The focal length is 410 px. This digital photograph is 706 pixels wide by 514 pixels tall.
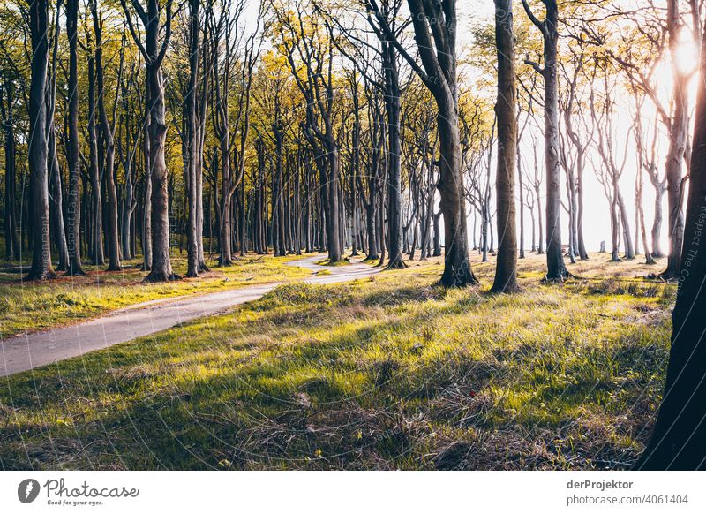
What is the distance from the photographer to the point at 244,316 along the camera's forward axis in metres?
8.48

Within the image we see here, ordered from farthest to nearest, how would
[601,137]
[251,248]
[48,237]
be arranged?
1. [251,248]
2. [601,137]
3. [48,237]

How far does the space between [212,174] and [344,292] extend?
2646 centimetres

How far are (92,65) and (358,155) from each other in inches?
659

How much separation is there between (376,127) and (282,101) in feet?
28.5

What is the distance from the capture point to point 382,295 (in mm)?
9625

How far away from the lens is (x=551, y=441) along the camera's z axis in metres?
2.77

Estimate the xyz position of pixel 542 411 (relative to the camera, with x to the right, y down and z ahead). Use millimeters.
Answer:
(1445, 1182, 3131)

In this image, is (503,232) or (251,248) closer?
(503,232)

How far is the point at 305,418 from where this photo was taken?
11.2 feet

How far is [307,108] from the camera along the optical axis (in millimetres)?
27016

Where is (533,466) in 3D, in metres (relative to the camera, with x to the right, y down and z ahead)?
(1.15, 1.33, 2.61)

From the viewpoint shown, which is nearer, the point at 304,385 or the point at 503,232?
the point at 304,385

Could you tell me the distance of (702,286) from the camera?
2084 mm

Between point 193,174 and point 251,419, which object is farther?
point 193,174

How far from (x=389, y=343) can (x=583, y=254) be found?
25781 millimetres

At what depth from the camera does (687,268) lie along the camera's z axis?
219 centimetres

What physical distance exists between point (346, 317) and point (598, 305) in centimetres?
449

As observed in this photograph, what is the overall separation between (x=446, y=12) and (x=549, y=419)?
1199cm

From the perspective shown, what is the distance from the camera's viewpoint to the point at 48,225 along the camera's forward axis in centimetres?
1348

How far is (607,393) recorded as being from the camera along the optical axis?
3.44 m

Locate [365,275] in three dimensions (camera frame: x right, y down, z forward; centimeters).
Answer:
(52, 78, 1678)

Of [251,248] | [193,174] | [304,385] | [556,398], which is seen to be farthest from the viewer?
[251,248]
